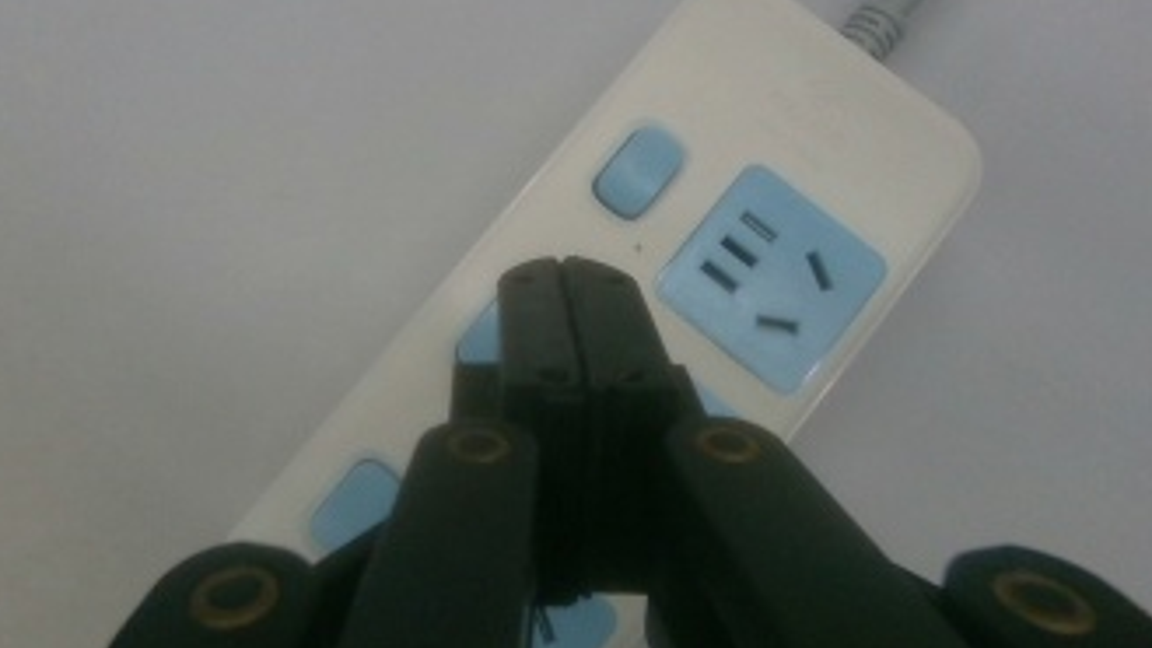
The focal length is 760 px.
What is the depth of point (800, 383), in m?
0.145
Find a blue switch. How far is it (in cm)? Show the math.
Location: (646, 162)
Edge pixels: (608, 209), (671, 133)
Size in the image = sqrt((671 - 608)**2 + (209 - 133)**2) = 99 px
Physical size ~ 2.0 cm
Depth = focal length * physical size / size in the image = 760 * 2.0 / 99 = 15.4 cm
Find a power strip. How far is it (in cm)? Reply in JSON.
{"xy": [758, 176], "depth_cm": 15.2}
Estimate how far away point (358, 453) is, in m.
0.144
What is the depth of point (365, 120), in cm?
18.5
